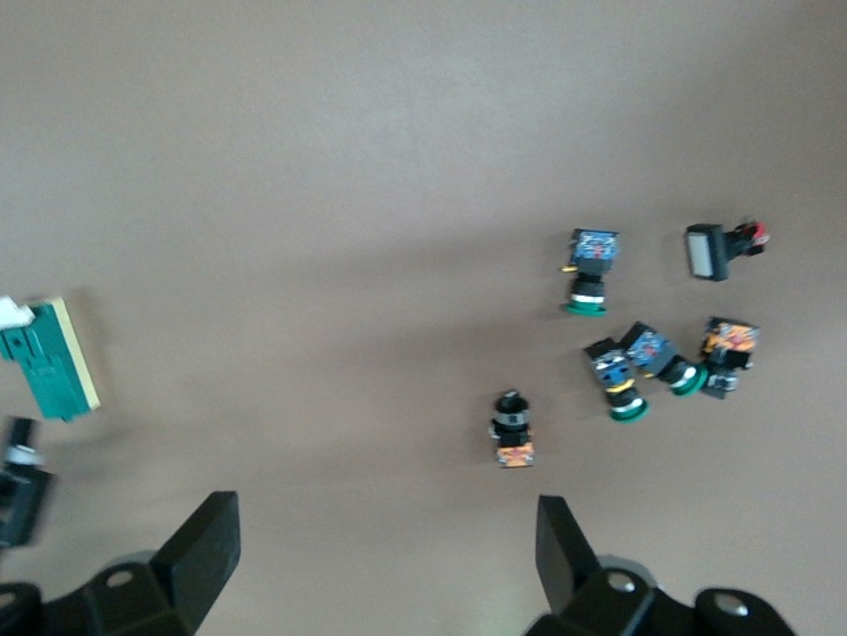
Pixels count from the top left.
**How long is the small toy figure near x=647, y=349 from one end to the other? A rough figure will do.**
85 mm

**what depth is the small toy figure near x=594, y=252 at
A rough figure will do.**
459 mm

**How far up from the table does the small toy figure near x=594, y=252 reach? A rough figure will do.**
27 mm

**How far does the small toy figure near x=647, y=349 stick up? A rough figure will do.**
29 mm

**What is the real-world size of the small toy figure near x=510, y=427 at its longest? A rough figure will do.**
77 mm

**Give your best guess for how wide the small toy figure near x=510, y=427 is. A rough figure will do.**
40 mm

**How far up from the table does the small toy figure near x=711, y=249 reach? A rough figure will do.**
31 mm

